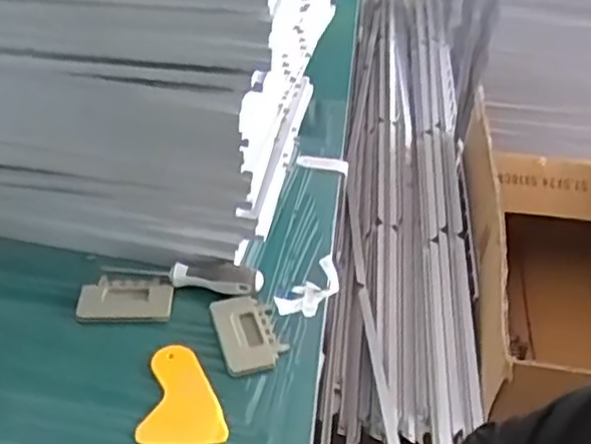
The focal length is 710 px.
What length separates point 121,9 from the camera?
0.506 m

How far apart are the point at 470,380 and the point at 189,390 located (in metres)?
0.368

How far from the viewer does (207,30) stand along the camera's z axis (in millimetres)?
510

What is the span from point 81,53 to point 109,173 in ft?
0.456

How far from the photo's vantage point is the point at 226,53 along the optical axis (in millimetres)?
518

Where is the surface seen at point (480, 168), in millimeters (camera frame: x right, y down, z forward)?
(291, -84, 1126)

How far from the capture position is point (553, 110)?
5.021 feet

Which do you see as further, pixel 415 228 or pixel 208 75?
pixel 415 228

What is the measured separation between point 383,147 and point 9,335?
68.1cm

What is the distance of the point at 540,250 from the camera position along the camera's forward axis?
3.717 ft

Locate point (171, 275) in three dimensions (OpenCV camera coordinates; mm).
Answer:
(-120, 51, 677)

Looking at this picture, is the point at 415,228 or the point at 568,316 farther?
the point at 568,316

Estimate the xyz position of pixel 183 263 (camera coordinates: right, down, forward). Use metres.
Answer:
(-0.110, 0.040, 0.684)

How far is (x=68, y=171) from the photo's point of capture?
65.7 centimetres

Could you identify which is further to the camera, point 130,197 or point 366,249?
point 366,249

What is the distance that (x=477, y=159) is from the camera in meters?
1.142

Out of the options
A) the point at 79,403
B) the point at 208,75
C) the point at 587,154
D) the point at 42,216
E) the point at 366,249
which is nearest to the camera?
the point at 208,75

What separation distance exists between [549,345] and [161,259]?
774 millimetres

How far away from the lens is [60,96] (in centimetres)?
59.5

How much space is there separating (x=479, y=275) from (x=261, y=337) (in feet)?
1.429

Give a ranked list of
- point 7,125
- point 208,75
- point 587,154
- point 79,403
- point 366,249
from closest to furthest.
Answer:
1. point 208,75
2. point 7,125
3. point 79,403
4. point 366,249
5. point 587,154

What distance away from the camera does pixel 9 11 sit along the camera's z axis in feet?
1.710

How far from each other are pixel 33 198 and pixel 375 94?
2.590 ft
